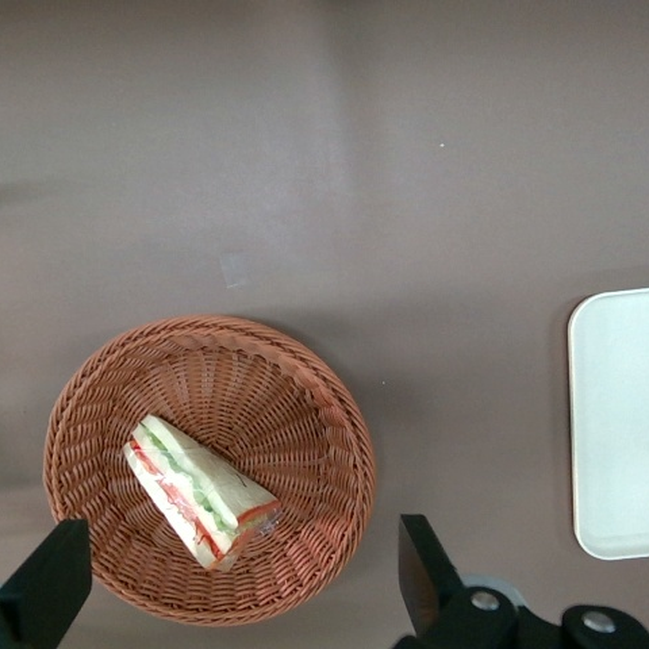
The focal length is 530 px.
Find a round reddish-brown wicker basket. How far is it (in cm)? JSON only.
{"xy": [304, 406], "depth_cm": 49.5}
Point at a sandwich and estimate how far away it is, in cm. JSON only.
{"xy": [198, 488], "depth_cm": 42.4}
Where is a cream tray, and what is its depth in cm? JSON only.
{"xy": [641, 419], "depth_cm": 49.5}
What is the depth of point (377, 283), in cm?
49.0
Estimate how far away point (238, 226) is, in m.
0.487
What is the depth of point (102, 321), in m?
0.505
